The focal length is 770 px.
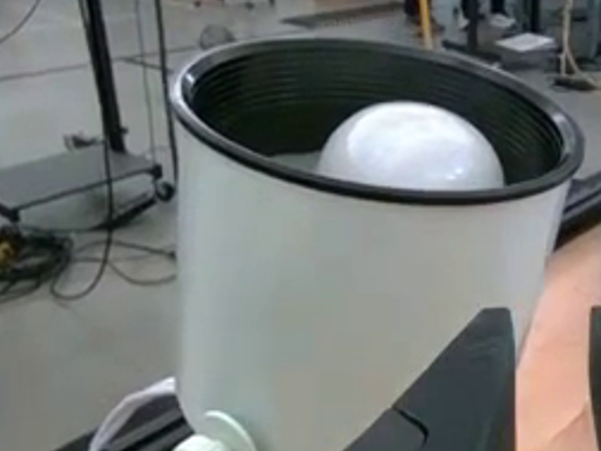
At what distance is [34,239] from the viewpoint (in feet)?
8.713

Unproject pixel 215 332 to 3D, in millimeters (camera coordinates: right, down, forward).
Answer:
(-19, 26, 198)

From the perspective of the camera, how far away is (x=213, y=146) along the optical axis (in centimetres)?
17.6

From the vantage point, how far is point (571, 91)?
155.14 inches

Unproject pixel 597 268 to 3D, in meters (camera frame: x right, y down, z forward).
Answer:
(0.202, 0.030, 0.501)

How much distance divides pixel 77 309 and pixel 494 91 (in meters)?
2.177

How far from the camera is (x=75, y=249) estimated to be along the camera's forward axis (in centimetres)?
264.3

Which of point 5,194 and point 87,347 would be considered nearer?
point 87,347

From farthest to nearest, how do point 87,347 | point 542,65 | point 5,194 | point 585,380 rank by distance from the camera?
point 542,65
point 5,194
point 87,347
point 585,380

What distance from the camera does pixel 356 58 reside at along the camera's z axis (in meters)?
0.243

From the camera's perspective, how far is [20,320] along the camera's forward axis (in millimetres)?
2253

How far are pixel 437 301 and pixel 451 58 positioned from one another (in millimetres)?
101

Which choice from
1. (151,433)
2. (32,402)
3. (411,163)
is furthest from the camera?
(32,402)

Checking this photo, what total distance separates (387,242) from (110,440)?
22.9 centimetres

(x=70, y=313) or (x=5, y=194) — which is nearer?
(x=70, y=313)

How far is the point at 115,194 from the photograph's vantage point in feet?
9.897

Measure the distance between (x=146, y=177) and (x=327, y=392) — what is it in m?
2.930

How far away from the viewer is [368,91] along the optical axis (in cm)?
24.6

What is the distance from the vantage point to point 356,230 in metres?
0.165

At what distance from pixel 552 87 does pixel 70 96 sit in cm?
248.1

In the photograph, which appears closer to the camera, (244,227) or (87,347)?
(244,227)

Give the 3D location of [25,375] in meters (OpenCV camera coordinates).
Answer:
(-0.624, 0.349, 2.006)

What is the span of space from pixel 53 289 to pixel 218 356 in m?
2.313
